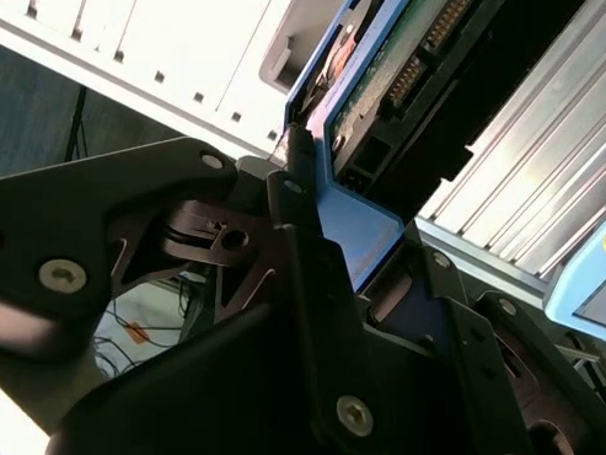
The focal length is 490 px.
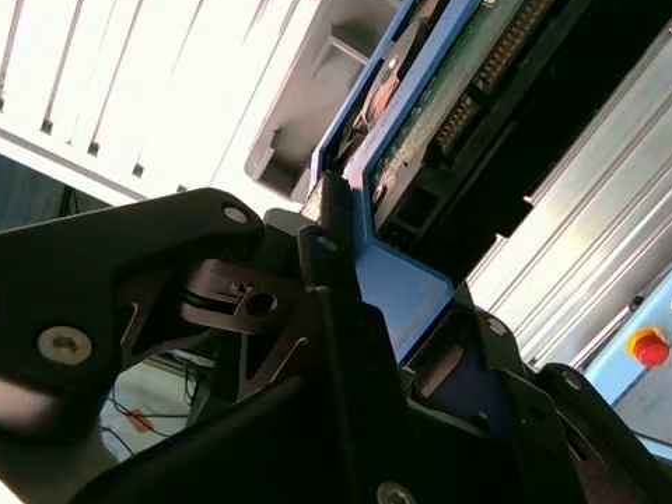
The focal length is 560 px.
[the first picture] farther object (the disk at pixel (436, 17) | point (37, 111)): point (37, 111)
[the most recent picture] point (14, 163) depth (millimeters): 1348
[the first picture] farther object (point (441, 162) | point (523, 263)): point (523, 263)
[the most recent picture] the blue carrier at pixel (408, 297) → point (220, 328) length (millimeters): 47
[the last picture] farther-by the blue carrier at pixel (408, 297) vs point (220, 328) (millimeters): 25
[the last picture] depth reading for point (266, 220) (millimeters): 124
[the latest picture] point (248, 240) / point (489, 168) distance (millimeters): 56
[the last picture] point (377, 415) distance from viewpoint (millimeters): 76
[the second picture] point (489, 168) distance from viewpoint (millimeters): 124
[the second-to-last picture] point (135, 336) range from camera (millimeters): 1544
